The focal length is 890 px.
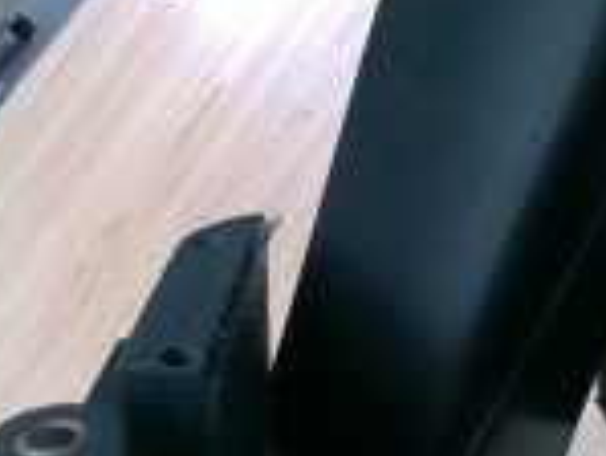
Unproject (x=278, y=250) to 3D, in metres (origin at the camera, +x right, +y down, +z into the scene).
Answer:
(-0.008, 0.008, 0.313)

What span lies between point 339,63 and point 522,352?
0.281 m

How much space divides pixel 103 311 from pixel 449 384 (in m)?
0.293

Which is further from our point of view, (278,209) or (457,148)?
(278,209)

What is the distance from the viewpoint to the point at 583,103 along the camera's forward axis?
0.074 meters

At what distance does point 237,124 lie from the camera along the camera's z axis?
370mm

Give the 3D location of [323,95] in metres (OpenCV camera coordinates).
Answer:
(0.009, -0.051, 0.346)

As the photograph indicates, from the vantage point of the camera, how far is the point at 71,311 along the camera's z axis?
0.370 m

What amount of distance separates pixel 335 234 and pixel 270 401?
0.75 inches

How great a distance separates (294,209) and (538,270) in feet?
0.802

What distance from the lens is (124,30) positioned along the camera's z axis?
1.581 feet

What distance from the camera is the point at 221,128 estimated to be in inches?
14.75

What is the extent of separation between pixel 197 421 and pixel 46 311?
32.5cm

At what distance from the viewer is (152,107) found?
420 millimetres

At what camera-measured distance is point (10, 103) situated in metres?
0.521

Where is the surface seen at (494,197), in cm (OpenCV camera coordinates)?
(1.7, -0.3, 7.8)

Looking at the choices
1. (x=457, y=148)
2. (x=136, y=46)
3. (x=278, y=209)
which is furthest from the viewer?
(x=136, y=46)

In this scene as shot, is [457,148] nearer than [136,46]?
Yes

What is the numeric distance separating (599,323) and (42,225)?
370 millimetres

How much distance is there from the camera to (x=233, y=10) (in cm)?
42.2

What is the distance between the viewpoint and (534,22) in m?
0.078

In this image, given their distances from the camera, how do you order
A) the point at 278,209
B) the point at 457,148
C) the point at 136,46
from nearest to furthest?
the point at 457,148 < the point at 278,209 < the point at 136,46
